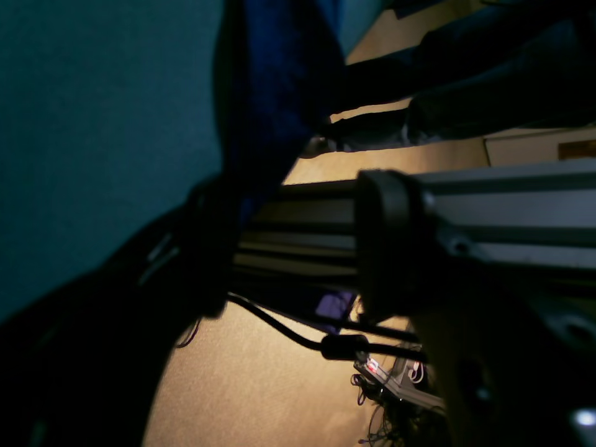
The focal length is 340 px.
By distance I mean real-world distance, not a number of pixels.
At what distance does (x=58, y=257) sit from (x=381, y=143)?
41.14 inches

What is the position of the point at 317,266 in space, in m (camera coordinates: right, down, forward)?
(0.014, 0.030, 0.237)

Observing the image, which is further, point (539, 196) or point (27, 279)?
point (539, 196)

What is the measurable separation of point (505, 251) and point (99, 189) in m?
0.154

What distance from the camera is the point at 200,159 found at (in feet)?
0.336

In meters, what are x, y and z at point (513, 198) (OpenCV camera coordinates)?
(0.101, -0.012, 0.155)

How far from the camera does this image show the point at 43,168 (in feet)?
0.251

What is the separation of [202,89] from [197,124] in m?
0.011

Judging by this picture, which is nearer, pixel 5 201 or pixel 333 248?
pixel 5 201

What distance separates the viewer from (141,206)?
9.1cm

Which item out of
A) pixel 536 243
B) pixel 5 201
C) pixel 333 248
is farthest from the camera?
pixel 333 248

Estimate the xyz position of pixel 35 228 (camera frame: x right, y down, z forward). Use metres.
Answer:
(-0.058, 0.001, 0.076)

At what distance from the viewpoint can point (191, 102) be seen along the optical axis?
3.92 inches

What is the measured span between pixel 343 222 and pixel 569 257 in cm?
12.1

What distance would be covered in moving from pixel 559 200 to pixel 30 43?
18.8cm

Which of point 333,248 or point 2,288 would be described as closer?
point 2,288

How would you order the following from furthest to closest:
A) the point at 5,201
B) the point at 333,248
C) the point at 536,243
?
1. the point at 333,248
2. the point at 536,243
3. the point at 5,201

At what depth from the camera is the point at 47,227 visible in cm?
7.8

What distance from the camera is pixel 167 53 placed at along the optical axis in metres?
0.094

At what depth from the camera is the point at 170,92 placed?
95mm

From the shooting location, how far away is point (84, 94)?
8.1 centimetres

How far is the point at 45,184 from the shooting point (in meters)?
0.077
